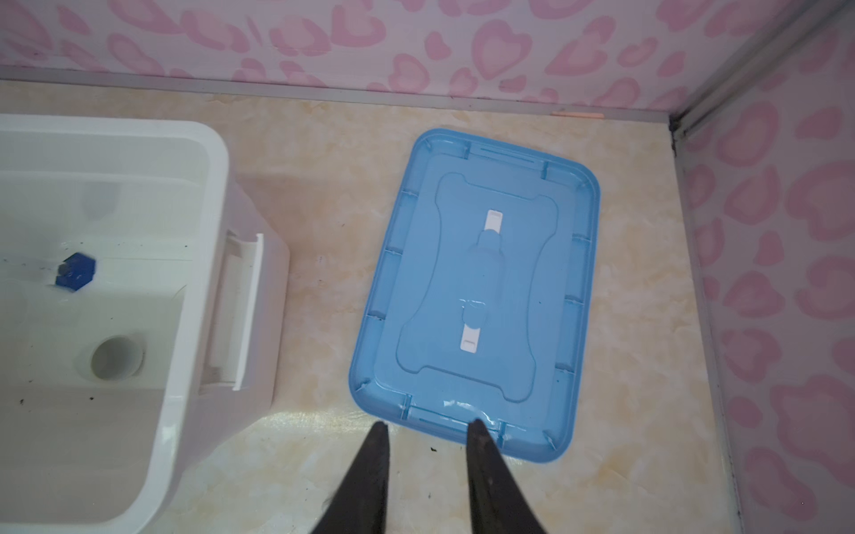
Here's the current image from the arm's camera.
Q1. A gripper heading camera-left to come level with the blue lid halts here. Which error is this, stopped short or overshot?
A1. overshot

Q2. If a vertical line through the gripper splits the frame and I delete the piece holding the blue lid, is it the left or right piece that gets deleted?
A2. right

